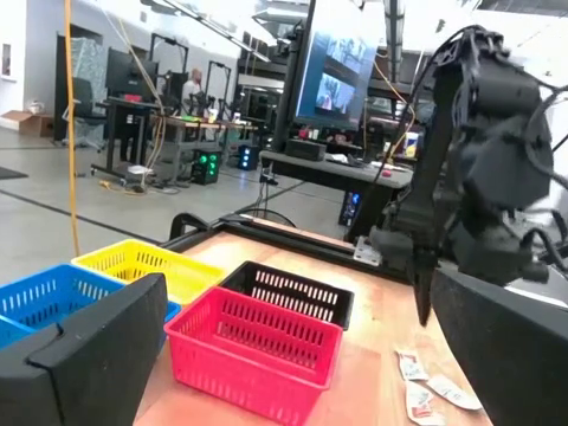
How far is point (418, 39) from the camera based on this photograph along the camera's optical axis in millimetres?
4336

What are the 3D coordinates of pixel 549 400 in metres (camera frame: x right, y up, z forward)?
(0.047, -0.034, 0.070)

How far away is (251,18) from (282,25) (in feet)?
1.226

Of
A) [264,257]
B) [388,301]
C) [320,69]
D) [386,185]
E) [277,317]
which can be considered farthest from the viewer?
[320,69]

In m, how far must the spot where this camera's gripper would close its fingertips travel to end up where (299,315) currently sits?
0.311

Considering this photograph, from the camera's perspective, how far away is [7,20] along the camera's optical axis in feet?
14.736

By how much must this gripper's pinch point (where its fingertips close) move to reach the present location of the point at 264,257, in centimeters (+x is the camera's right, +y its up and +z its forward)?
(-4.1, -6.3, 61.1)

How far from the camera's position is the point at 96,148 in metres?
4.902

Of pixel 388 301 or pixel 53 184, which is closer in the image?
pixel 388 301

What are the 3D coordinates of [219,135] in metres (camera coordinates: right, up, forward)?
(-0.758, 0.903, 4.445)

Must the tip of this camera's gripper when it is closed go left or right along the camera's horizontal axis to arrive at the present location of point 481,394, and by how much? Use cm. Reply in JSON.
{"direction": "right", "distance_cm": 4.2}

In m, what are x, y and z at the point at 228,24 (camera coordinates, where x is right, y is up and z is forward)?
(-0.664, 2.257, 4.554)

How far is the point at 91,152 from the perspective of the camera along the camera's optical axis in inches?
188.87

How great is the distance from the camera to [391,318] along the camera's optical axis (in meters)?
0.580

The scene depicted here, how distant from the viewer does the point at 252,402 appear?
325 millimetres

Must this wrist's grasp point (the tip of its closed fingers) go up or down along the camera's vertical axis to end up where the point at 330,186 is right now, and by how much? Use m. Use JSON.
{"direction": "up", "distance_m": 0.102}

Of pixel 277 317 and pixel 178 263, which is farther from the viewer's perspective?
pixel 178 263

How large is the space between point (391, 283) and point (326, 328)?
360 millimetres

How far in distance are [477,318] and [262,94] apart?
480.3cm

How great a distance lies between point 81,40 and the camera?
4219 mm

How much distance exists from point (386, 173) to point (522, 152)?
0.879m

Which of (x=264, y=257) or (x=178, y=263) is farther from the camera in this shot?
(x=264, y=257)

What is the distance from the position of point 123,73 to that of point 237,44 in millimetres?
1422

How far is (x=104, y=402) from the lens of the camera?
2.82 inches

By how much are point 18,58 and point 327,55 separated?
506.3cm

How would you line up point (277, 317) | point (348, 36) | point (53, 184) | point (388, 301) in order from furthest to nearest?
point (53, 184), point (348, 36), point (388, 301), point (277, 317)

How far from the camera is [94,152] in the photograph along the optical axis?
481.6 centimetres
